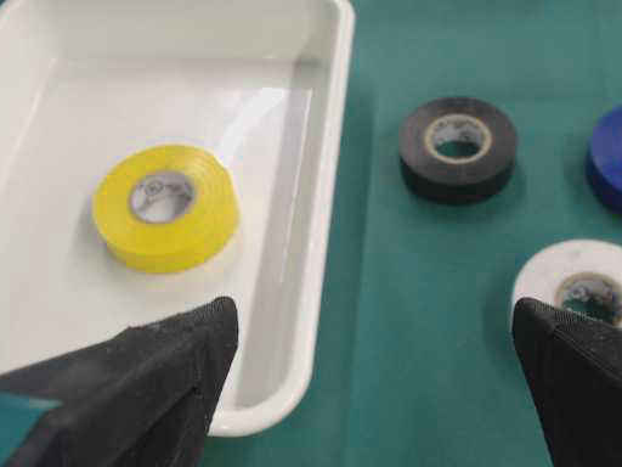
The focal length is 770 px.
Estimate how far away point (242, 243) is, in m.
0.424
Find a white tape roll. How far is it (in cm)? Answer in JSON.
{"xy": [595, 279], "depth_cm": 38.5}
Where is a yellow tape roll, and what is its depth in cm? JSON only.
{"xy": [164, 207], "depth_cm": 42.9}
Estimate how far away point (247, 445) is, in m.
0.363
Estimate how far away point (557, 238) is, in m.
0.419
